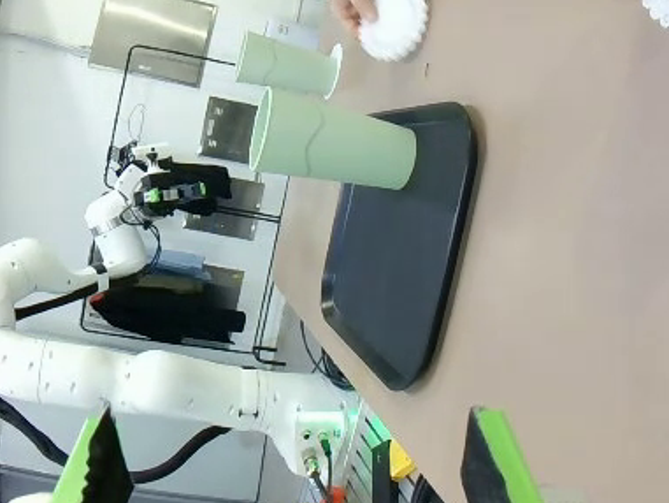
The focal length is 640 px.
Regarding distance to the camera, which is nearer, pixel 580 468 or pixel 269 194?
pixel 580 468

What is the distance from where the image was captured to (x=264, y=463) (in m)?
4.470

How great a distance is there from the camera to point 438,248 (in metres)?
0.548

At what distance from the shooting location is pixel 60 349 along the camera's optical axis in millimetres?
976

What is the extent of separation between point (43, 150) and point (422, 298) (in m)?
4.097

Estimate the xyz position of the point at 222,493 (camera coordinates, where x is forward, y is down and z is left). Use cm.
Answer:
(451.6, 182.0, 82.5)

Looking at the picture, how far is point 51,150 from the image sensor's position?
403.7 cm

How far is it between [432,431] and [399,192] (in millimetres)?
257

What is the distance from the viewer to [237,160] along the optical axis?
4.331 meters

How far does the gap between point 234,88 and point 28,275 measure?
3398 mm

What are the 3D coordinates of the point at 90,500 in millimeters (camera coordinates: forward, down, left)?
(109, 48, 46)

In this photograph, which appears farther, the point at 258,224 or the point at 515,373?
the point at 258,224

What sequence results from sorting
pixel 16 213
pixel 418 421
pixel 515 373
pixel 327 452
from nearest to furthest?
1. pixel 515 373
2. pixel 418 421
3. pixel 327 452
4. pixel 16 213

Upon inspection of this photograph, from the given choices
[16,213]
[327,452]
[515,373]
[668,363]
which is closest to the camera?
[668,363]

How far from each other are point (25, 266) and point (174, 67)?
11.124 ft

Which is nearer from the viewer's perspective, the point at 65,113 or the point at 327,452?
the point at 327,452

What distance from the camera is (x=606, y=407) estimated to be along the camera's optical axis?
32.6 cm

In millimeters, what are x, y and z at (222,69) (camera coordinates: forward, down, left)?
(4247, -1260, 767)

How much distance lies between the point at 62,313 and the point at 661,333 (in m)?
4.447

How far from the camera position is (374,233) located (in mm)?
713

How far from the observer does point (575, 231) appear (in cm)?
38.4

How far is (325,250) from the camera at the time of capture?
2.943ft

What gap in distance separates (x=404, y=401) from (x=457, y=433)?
0.103 m
